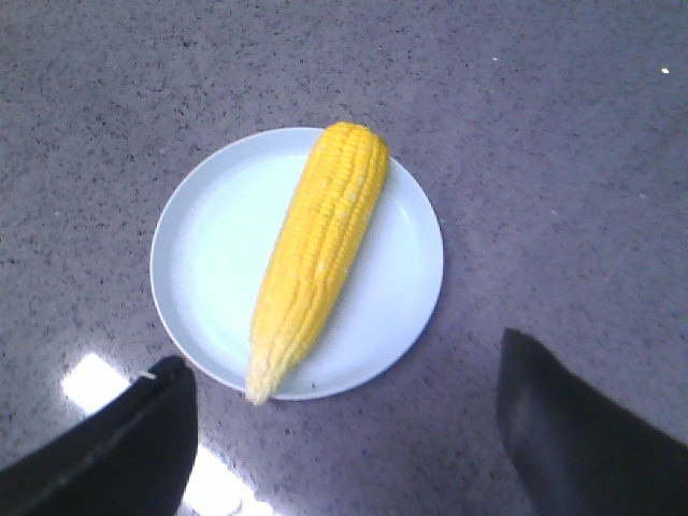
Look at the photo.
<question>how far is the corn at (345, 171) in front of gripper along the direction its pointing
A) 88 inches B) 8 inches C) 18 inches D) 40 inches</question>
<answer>B</answer>
